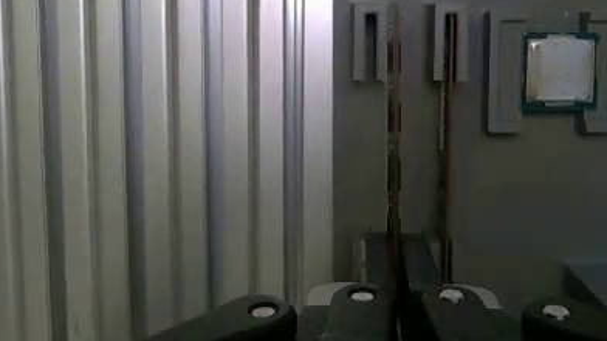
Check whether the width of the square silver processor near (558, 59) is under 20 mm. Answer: No.
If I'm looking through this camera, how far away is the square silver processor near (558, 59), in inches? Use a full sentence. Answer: The z-distance from the camera to the square silver processor near (558, 59) is 11.2 in.
